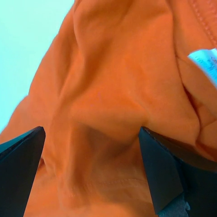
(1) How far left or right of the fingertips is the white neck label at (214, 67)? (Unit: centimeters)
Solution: About 7.3 cm right, I think.
